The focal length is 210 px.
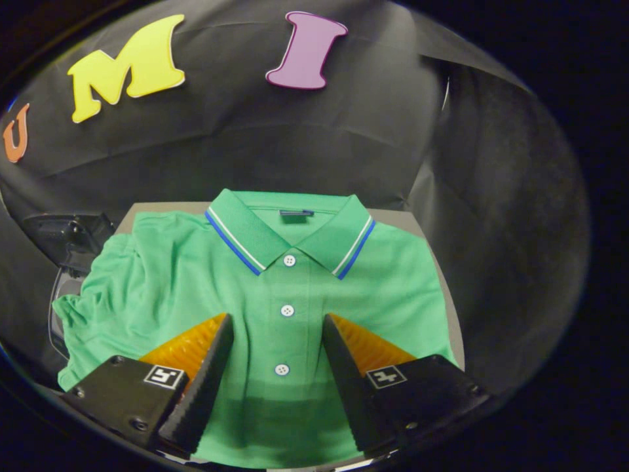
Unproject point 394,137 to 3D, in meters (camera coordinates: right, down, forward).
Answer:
(0.215, -0.281, 0.453)

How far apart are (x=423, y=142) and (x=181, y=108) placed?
24.05 inches

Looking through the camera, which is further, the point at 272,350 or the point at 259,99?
the point at 259,99

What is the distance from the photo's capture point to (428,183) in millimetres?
491

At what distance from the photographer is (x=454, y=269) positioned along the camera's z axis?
447mm

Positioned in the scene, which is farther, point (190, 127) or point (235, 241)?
point (190, 127)

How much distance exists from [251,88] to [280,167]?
256mm

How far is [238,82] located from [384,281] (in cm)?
50.7

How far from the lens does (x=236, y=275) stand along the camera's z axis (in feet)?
0.449

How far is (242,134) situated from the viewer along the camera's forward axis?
0.439m

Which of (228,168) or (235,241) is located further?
(228,168)

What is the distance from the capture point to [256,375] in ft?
0.310

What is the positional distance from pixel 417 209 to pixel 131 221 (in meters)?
0.639

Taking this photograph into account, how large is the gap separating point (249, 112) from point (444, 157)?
48.6 cm

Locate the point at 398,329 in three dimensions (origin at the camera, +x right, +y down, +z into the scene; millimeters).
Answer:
(63, 75, 129)

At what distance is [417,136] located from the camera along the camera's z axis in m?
0.439

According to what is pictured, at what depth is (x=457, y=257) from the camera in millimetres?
437

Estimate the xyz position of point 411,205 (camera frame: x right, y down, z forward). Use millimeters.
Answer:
(284, -100, 562)

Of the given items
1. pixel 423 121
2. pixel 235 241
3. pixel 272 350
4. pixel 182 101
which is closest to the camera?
pixel 272 350

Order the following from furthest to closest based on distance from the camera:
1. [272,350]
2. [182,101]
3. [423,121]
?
[423,121] → [182,101] → [272,350]

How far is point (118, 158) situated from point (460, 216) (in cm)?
91.1

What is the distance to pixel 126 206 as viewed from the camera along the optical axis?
18.97 inches

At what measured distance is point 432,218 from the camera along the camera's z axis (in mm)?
506
